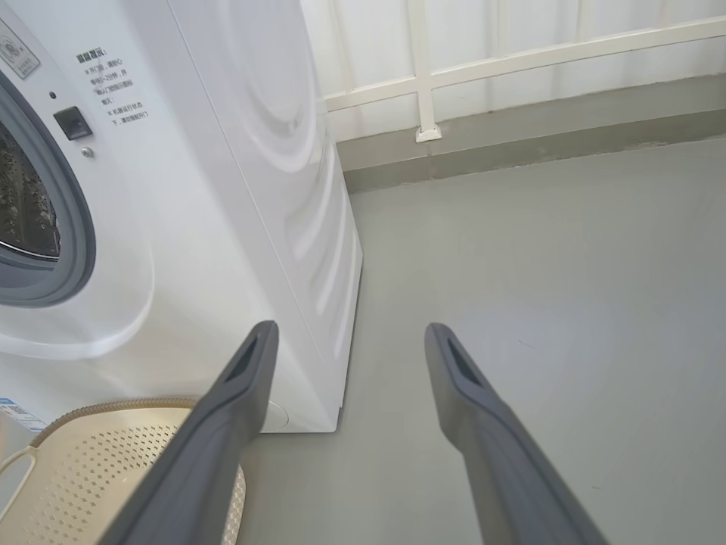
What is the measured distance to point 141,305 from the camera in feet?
1.233

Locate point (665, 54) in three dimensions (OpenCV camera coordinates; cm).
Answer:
(77.2, -55.7, 94.1)

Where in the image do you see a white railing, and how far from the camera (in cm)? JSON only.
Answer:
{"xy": [423, 69], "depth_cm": 93.7}

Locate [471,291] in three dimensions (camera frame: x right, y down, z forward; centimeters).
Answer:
(18.8, 3.3, 64.9)

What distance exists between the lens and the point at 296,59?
47.6cm

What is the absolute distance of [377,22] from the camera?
90.2 centimetres

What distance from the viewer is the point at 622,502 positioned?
36.5 centimetres

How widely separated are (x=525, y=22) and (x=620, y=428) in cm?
91.3

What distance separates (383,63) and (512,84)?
363 millimetres

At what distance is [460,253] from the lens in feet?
2.421

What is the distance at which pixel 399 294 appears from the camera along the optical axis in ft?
2.271

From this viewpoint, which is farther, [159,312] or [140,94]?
[159,312]

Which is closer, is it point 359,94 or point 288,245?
point 288,245

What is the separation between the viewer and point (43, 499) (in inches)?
17.48

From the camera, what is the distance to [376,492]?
0.432 m

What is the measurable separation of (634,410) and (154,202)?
1.779 ft

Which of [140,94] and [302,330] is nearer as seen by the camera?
[140,94]

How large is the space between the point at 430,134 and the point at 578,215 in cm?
46.6
